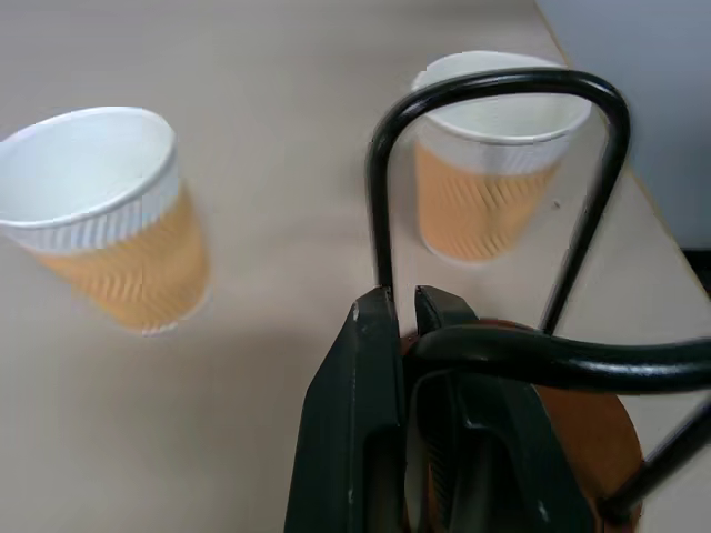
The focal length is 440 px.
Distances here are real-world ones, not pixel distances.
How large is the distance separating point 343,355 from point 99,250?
13.9 centimetres

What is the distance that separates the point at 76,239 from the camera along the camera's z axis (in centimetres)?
16.2

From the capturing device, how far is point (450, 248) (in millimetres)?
236

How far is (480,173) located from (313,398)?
0.487 ft

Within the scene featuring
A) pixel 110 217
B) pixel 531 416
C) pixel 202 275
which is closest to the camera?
pixel 531 416

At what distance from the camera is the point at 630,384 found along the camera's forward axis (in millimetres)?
57

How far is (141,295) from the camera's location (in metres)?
0.20

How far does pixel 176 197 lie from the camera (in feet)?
0.61

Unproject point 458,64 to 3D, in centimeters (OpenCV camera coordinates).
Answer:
(5.2, -10.2, 21.8)

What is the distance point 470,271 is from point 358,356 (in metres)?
0.18

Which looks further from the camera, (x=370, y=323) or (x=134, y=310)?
(x=134, y=310)

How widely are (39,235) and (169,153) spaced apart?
0.188ft

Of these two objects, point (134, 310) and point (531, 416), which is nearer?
point (531, 416)

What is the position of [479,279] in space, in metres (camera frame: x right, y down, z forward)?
(0.066, 0.006, 0.232)

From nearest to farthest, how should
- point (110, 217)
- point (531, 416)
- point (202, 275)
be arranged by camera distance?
point (531, 416) < point (110, 217) < point (202, 275)

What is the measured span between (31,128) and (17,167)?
20 millimetres

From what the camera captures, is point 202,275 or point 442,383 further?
point 202,275

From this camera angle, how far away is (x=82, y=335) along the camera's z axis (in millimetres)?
221

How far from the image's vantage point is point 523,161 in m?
0.18

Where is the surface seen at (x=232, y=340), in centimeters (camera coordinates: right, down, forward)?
(-6.1, 3.6, 21.7)

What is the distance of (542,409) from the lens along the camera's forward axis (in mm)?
63

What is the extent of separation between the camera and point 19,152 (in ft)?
0.60
